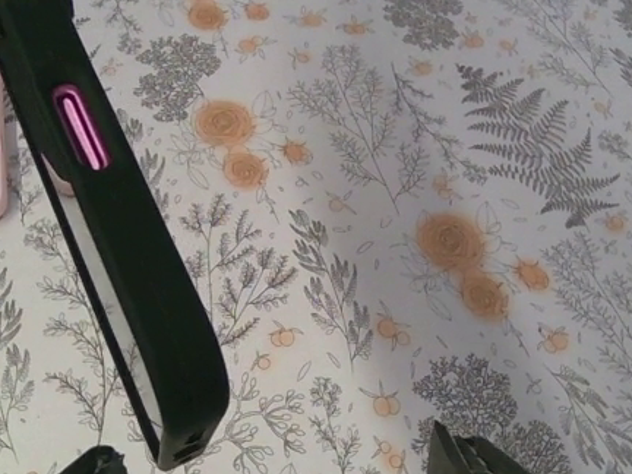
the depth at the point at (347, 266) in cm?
39.2 cm
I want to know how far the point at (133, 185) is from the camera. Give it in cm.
10.3 cm
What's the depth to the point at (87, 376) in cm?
33.2 cm
